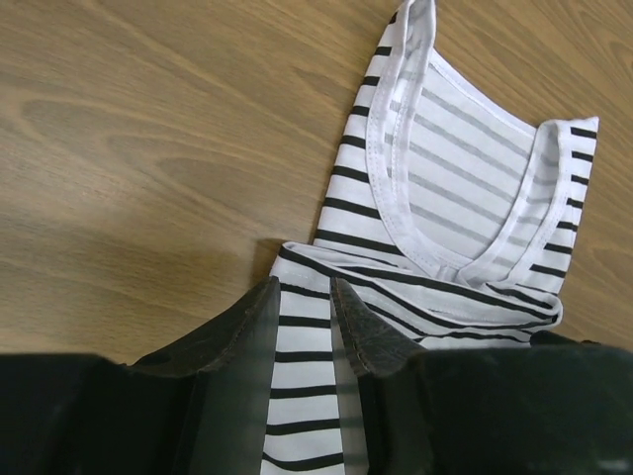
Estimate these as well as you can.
- If the picture stays fixed, which way must the frame move to put the striped fabric at (449, 222) in the centre, left or right?
- right
- Is the claim 'the neckline at (429, 254) is not on the right side of the photo' correct?
- no
